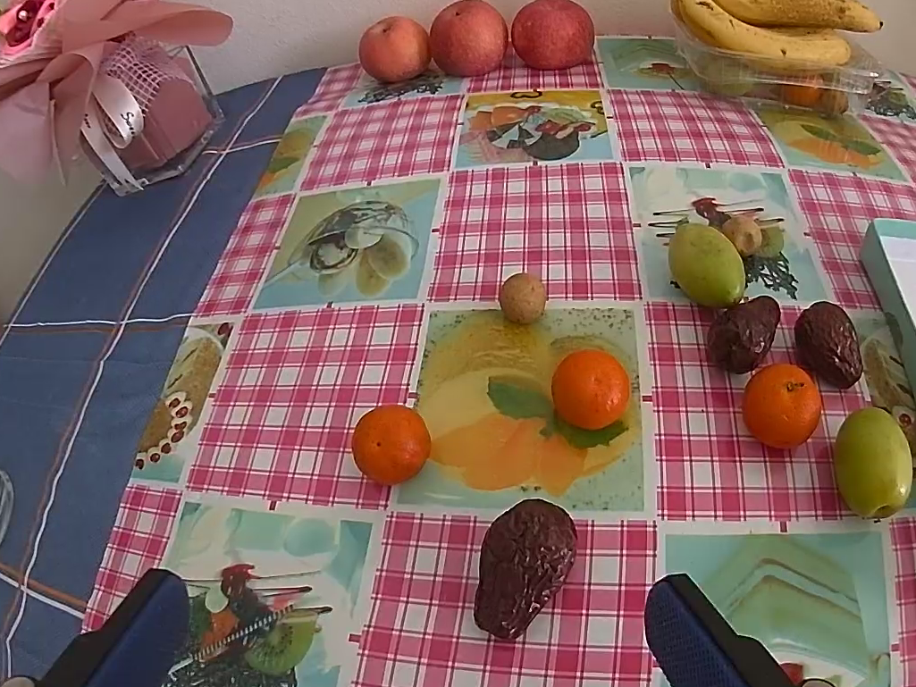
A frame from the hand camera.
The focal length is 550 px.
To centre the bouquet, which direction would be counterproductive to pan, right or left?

right

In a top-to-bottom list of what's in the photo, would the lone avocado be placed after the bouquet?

yes

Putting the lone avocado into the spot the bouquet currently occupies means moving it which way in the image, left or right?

left

